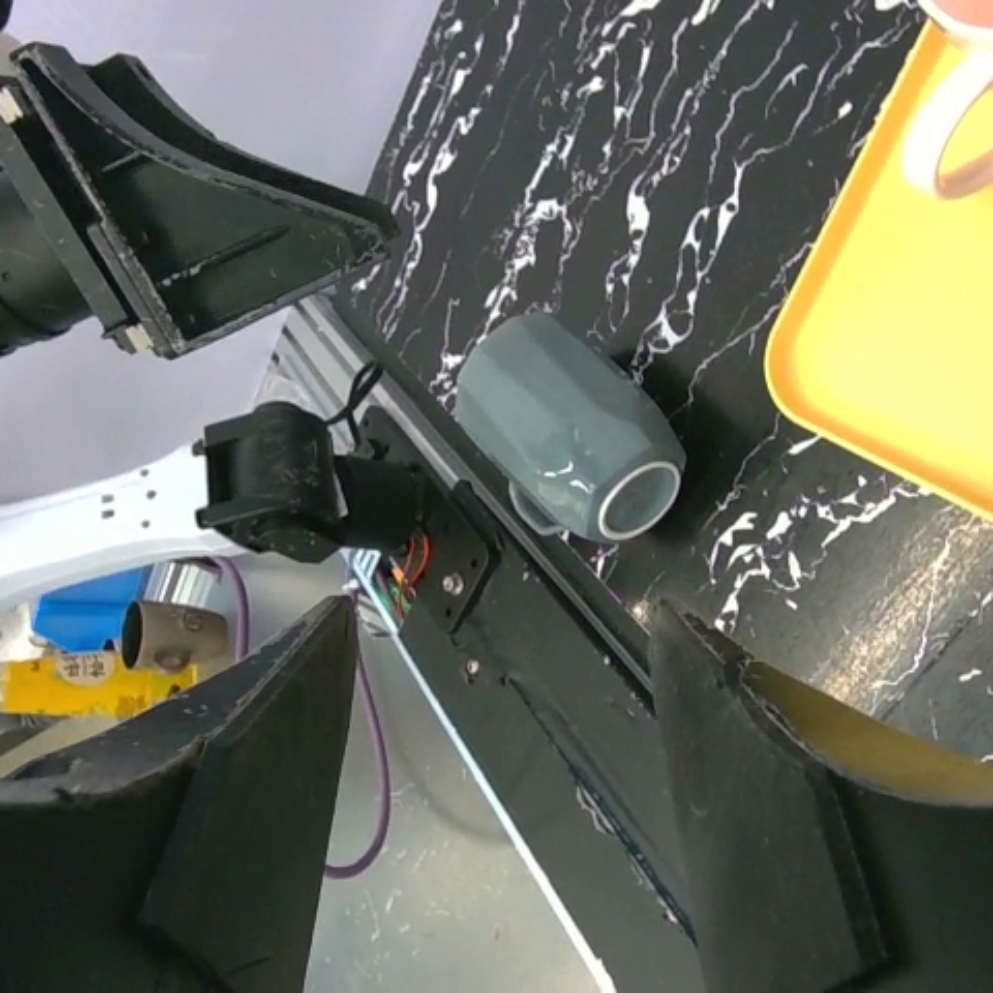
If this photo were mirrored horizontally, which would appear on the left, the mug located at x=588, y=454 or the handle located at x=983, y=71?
The handle
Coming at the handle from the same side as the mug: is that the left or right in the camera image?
Left
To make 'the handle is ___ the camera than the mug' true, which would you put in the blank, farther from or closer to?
Closer to
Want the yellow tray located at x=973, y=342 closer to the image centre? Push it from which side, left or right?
Right
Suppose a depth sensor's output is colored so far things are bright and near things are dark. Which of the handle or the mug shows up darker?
The handle
